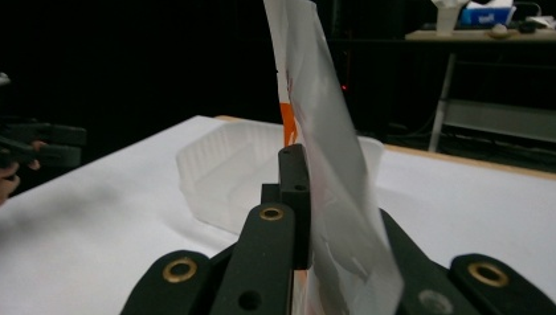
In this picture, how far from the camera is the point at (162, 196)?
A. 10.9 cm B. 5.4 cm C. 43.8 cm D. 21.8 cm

C

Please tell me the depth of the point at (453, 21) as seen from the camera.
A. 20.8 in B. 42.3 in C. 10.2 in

B

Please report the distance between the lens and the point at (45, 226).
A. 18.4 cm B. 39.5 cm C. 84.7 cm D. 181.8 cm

B

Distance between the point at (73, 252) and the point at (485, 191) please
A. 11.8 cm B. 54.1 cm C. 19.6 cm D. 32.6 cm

B

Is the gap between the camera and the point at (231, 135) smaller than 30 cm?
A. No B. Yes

A

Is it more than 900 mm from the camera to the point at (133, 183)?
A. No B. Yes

A

